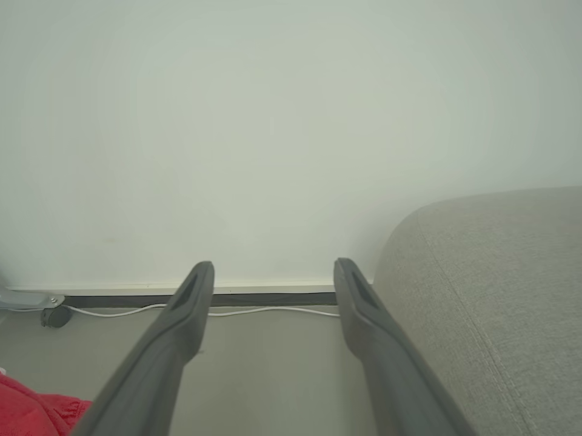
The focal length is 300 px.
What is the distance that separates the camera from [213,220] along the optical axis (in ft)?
2.01

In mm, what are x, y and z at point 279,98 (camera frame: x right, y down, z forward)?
(-20, -188, 487)

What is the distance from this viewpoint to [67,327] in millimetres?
704

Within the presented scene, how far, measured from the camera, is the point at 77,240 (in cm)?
65.5

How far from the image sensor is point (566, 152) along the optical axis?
516 millimetres

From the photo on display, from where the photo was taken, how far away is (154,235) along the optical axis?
0.64 m

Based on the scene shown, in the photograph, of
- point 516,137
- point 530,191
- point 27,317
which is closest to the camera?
point 530,191

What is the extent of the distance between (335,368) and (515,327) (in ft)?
1.37

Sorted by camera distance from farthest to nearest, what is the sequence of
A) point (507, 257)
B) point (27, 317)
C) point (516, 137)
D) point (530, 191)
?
point (27, 317), point (516, 137), point (530, 191), point (507, 257)

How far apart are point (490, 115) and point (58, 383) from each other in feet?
3.12

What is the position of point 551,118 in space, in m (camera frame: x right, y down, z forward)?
(0.401, -0.153, 0.489)

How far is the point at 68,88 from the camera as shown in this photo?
486mm

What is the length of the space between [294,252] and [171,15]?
1.510ft

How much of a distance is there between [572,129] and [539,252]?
1.164 feet

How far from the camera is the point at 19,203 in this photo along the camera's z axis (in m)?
0.61

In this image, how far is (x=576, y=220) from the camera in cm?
30.9

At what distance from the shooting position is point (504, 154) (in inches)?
20.58

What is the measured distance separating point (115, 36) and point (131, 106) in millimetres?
102

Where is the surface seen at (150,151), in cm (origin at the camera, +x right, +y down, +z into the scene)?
(-25.9, -12.2, 54.0)

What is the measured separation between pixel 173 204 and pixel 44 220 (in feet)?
1.04

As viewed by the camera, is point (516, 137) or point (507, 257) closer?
point (507, 257)

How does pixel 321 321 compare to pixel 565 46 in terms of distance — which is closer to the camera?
pixel 565 46

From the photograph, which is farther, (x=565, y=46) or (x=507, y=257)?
(x=565, y=46)
